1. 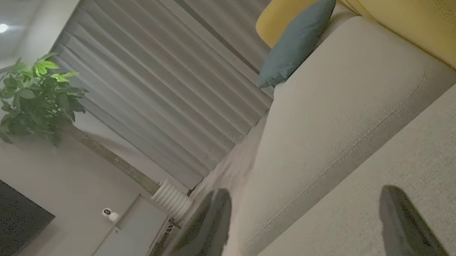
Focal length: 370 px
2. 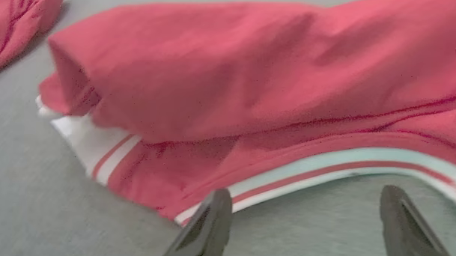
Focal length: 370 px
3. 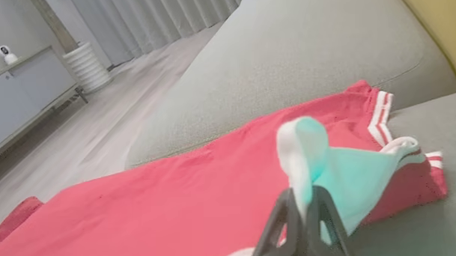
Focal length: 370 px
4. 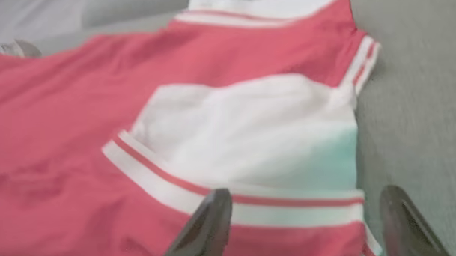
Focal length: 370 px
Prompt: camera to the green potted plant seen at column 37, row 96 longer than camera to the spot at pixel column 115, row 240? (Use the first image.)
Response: yes

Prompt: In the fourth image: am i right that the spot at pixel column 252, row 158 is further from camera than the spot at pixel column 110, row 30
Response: no

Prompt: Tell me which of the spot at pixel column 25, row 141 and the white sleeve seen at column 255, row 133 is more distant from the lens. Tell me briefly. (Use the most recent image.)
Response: the spot at pixel column 25, row 141

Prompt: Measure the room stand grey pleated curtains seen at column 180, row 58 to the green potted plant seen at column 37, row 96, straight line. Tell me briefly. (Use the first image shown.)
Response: Straight line: 133.8 cm.

